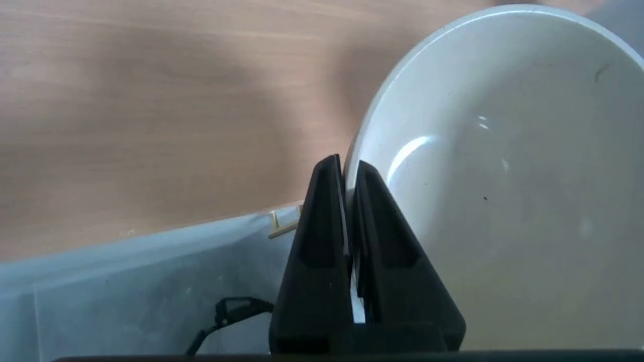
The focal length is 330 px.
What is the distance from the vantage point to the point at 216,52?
0.772 ft

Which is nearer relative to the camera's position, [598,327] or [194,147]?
[598,327]

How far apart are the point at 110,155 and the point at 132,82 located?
0.05 metres

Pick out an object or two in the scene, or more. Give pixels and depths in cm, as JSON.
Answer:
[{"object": "bowl", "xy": [503, 191], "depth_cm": 15.8}]

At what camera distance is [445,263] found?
0.16 metres

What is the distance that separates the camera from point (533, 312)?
139 millimetres

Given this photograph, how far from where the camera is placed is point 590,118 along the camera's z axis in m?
0.14

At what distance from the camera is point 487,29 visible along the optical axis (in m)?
0.12

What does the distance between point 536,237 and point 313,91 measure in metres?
0.19

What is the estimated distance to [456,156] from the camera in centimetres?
16.1

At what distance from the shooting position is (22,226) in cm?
15.9

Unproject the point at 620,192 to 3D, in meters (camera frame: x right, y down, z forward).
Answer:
(0.124, 0.003, 0.134)

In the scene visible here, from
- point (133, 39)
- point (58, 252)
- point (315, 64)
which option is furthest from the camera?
point (315, 64)

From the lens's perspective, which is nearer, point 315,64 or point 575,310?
point 575,310

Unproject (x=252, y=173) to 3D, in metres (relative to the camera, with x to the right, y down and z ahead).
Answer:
(-0.045, -0.008, 0.222)

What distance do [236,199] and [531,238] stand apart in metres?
0.16

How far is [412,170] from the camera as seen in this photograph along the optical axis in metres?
0.16

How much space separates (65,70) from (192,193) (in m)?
0.10
